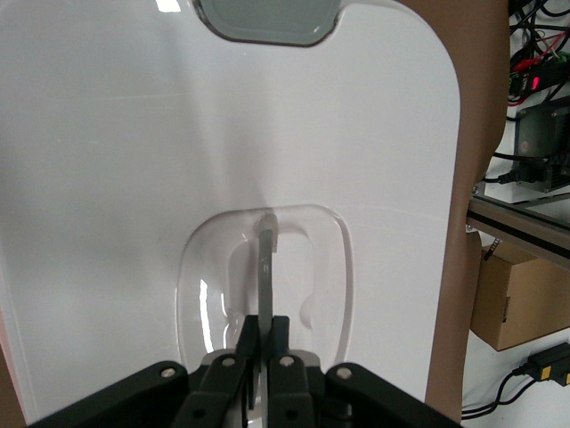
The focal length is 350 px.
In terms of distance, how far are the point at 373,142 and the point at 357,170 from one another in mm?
18

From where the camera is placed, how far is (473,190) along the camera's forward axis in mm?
509

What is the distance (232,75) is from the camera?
0.155 metres

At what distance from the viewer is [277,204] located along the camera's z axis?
0.593 feet

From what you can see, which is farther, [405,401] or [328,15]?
[328,15]

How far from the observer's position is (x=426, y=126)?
194 mm

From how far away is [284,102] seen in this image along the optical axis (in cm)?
16.6

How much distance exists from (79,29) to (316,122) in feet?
0.351

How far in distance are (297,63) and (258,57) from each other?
0.019 m

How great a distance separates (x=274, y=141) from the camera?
0.558 ft

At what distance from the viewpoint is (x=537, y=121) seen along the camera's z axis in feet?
1.595

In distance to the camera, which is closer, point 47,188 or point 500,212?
point 47,188

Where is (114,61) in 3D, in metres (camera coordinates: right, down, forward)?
(-0.071, -0.064, 0.140)

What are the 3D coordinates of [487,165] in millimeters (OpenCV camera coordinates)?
(294, -77, 504)

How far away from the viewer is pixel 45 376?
170 mm

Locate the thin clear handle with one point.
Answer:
(268, 259)

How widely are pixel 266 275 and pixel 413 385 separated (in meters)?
0.166

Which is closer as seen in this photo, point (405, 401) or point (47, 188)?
point (405, 401)
